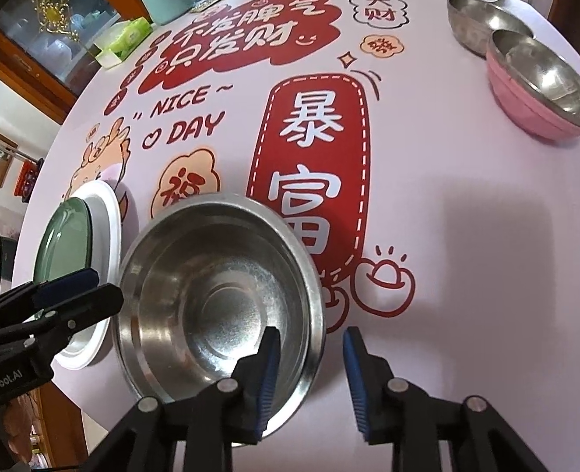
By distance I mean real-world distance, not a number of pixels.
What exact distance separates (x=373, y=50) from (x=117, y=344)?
14.40 inches

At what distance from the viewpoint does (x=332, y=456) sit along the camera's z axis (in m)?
0.136

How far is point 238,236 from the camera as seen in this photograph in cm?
17.3

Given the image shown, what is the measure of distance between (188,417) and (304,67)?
0.308 metres

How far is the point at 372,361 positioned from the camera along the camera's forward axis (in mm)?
88

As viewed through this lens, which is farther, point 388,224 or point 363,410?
point 388,224

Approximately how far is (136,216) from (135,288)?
10.8 centimetres

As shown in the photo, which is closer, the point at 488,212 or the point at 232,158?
the point at 488,212

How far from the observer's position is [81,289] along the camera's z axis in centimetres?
15.4

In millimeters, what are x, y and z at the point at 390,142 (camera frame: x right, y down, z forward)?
(79, -77, 196)

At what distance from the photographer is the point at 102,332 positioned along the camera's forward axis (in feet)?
0.647

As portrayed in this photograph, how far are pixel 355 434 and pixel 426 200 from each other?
173mm

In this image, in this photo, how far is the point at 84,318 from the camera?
10.8cm

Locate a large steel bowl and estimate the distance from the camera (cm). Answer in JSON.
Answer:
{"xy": [204, 279], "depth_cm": 19.4}

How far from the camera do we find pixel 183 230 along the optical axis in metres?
0.174

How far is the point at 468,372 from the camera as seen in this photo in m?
0.131

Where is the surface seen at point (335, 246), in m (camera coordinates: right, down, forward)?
(0.031, 0.007, 0.182)

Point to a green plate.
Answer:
[62, 233]

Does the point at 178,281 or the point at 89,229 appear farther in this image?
the point at 89,229

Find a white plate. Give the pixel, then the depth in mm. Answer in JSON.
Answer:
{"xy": [105, 221], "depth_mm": 235}

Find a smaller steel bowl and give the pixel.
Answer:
(481, 19)

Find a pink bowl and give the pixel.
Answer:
(542, 86)
